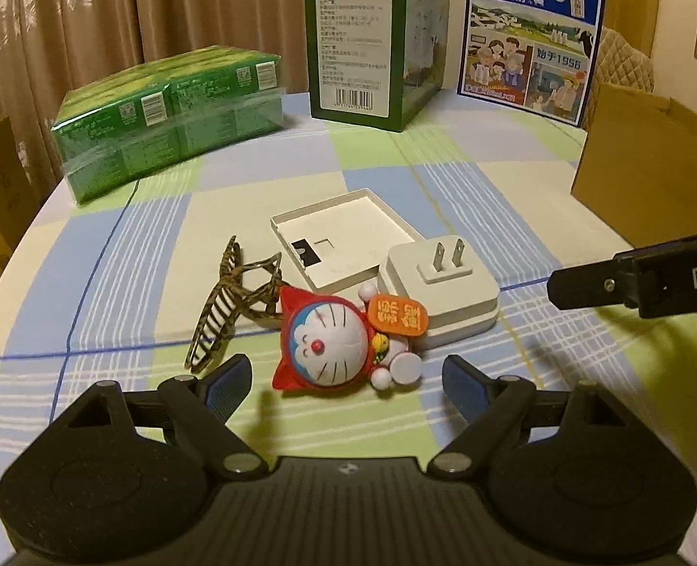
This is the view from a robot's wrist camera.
How far back from the lens is pixel x=335, y=146, in mm? Digits only.
Answer: 377
What is the depth value of pixel x=58, y=330, in mm? Digits only.
Answer: 198
depth from camera for pixel x=548, y=512
Report lengths in mm. Digits only.
Answer: 43
